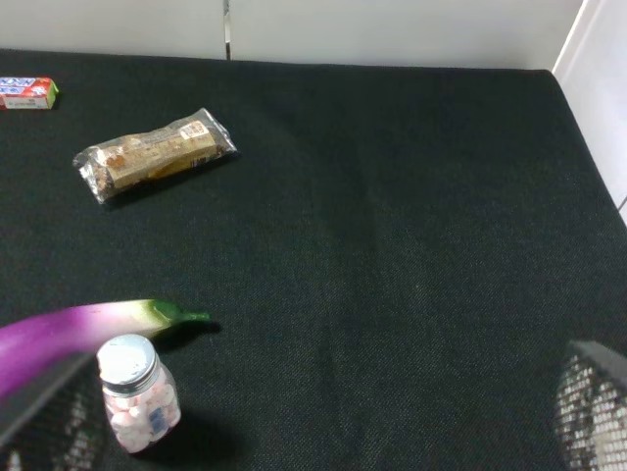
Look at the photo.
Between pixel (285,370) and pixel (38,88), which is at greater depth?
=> pixel (38,88)
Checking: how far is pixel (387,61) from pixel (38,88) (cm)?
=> 36.9 centimeters
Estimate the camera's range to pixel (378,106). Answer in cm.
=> 62.1 centimeters
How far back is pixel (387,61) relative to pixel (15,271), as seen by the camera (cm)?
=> 23.7 centimeters
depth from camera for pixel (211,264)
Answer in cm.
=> 47.0 centimeters
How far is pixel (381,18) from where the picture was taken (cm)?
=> 64.7 centimeters
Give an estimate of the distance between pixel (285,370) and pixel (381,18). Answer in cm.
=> 41.2 centimeters
